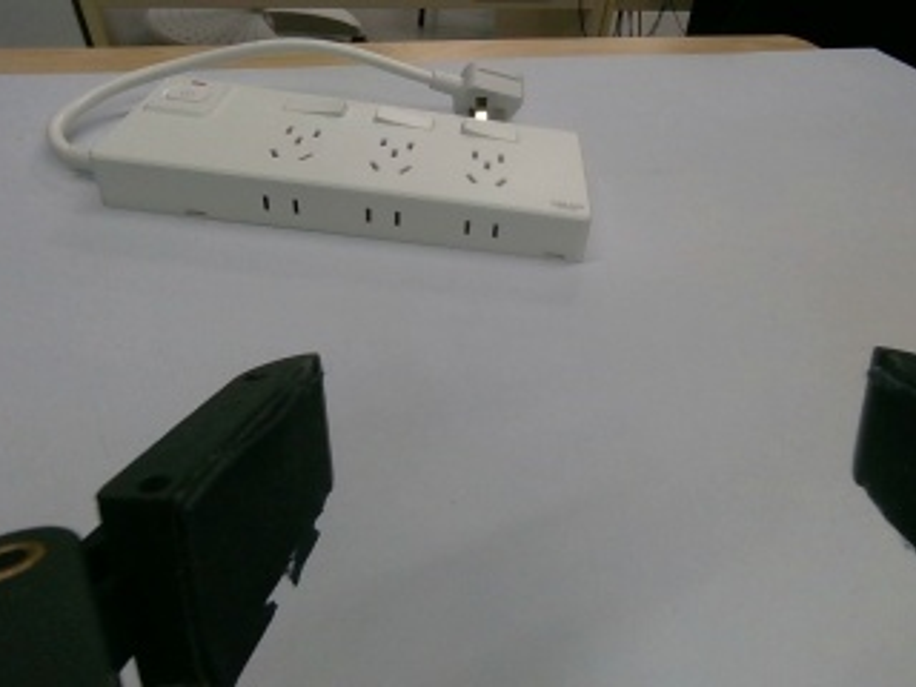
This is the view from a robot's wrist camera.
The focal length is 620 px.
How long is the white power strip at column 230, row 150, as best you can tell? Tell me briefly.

Approximately 0.213 m.

